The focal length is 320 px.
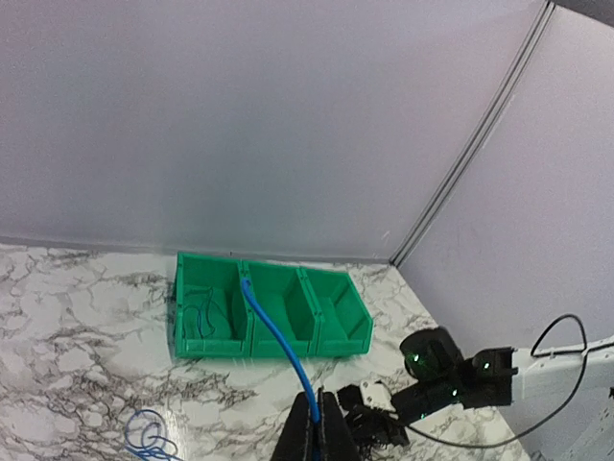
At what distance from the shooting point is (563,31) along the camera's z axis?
1.846 feet

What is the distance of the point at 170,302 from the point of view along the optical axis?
21.22 inches

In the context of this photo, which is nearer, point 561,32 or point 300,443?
point 300,443

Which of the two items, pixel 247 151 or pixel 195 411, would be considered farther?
pixel 247 151

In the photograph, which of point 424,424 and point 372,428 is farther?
point 424,424

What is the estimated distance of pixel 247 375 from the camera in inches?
19.42

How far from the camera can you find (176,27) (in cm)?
39.2

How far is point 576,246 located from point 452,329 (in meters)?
0.419

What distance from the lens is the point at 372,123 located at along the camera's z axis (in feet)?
2.168

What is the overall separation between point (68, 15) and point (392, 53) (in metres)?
0.580

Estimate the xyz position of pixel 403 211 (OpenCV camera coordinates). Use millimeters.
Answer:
(258, -72, 902)

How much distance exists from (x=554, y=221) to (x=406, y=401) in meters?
0.563

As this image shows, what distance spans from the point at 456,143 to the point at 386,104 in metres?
0.289

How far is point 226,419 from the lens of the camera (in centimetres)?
41.4

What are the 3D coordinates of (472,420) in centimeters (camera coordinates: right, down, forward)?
(35.4, 40.7, 58.2)

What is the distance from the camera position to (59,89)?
0.364 metres

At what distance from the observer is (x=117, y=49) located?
0.373 metres

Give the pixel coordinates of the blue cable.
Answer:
(280, 336)
